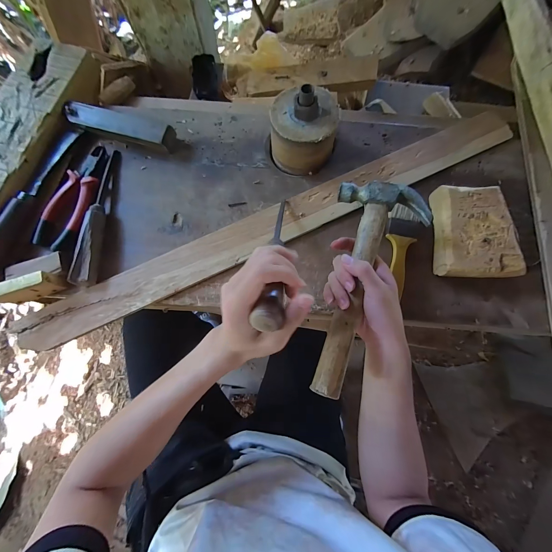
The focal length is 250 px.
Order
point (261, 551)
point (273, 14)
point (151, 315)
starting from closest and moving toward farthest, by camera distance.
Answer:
point (261, 551) → point (151, 315) → point (273, 14)

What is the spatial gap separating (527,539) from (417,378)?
0.587 metres

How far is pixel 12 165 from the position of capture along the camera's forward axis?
1.301ft

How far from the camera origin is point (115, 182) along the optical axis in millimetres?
426

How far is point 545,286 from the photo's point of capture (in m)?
0.360

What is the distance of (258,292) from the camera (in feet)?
0.727

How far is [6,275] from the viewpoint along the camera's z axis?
0.374m

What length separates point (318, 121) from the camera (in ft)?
1.185

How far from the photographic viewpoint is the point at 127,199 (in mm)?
410

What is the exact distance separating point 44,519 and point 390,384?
419mm

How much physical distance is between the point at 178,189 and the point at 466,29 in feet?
4.997

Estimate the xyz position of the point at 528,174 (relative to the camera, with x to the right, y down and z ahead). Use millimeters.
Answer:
(402, -162, 402)

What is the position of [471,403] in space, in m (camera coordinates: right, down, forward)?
(0.754, 0.492, 0.975)

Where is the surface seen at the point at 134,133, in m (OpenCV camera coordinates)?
(-0.235, -0.237, 0.420)

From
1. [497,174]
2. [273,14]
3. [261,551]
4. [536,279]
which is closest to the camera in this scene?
[261,551]

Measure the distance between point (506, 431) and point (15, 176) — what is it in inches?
60.91

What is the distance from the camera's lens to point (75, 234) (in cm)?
38.0

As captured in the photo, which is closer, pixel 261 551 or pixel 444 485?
pixel 261 551

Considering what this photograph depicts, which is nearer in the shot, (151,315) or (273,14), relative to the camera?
(151,315)

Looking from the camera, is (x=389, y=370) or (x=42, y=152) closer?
(x=389, y=370)

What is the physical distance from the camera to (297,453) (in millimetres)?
458

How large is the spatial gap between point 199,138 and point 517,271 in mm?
528

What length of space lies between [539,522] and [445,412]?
426 mm
